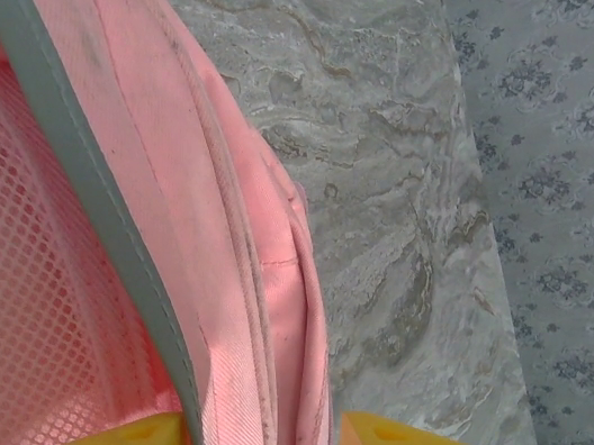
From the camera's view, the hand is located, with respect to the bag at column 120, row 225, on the right.
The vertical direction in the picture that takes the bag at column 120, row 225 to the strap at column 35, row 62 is up.
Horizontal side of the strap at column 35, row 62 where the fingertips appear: right
